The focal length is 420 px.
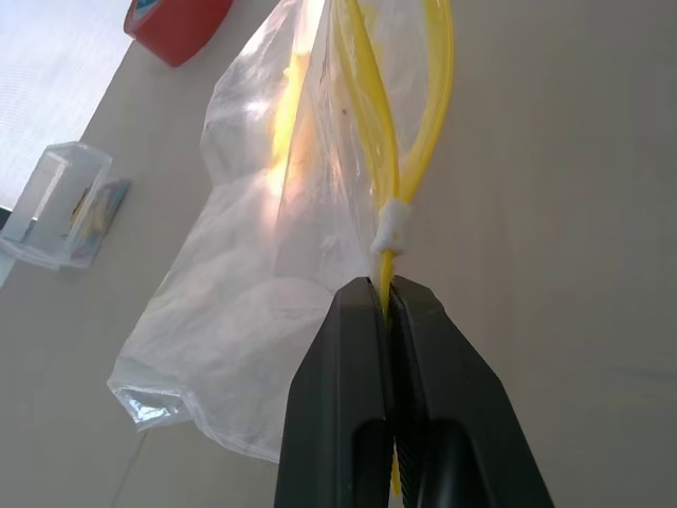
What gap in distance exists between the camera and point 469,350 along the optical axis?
6.9cm

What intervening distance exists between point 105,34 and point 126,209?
1.650 ft

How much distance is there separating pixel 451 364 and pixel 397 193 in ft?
0.134

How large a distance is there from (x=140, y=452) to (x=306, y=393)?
0.213 metres

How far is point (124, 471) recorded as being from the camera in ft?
0.767

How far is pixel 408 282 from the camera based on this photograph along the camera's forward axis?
0.282 ft

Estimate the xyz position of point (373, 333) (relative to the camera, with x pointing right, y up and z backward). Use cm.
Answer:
(0.6, -1.3, -7.1)

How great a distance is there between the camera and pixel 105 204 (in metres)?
0.389

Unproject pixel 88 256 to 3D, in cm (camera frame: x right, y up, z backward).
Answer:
(-23.7, 0.0, -39.0)

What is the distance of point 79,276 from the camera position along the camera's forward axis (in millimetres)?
392

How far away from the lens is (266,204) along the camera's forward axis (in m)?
0.211

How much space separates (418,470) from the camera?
0.065 m

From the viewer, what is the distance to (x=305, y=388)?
6.6cm

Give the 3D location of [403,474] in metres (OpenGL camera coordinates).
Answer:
(0.011, -0.037, -0.070)

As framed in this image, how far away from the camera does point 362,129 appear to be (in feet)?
0.334
